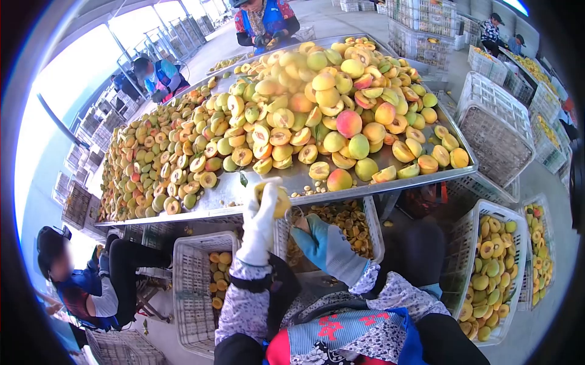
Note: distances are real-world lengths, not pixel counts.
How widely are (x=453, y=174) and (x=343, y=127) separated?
31.7 cm

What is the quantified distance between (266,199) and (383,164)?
361mm

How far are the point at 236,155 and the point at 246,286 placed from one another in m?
0.413

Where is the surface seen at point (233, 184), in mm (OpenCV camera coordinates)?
(-213, -7, 570)

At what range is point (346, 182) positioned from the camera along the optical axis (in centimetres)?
45.1

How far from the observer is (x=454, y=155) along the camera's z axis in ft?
1.236

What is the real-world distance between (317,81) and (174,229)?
126.0cm

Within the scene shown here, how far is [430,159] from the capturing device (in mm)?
399

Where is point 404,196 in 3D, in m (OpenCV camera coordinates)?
(0.433, 0.042, 0.696)

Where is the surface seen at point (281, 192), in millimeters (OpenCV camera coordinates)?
(-36, 11, 353)

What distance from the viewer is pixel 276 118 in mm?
477

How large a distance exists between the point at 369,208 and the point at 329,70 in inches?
17.49

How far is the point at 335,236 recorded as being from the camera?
1.049 ft

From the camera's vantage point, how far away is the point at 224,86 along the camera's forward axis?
3.596 feet

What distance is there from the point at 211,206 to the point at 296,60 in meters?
0.518

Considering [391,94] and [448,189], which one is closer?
[391,94]

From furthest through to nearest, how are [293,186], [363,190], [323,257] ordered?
[293,186] → [363,190] → [323,257]

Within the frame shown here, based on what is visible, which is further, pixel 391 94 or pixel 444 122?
pixel 444 122

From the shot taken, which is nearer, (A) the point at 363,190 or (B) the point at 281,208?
(B) the point at 281,208

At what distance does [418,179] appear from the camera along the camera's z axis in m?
0.379

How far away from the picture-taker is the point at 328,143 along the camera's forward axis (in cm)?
48.1

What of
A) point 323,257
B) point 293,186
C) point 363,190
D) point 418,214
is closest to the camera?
point 323,257

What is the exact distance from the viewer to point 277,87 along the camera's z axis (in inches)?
19.77
